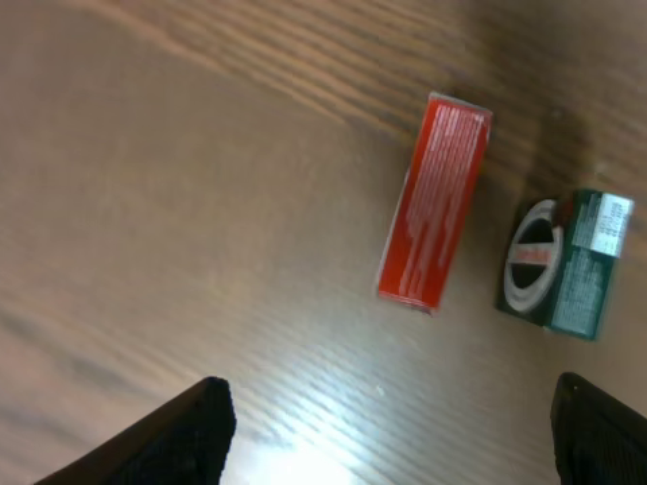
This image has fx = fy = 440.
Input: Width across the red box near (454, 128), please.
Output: 2.7 cm
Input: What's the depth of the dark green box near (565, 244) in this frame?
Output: 18.3 cm
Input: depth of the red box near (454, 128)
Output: 18.0 cm
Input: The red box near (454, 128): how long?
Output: 8.6 cm
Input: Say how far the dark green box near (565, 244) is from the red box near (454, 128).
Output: 6.7 cm
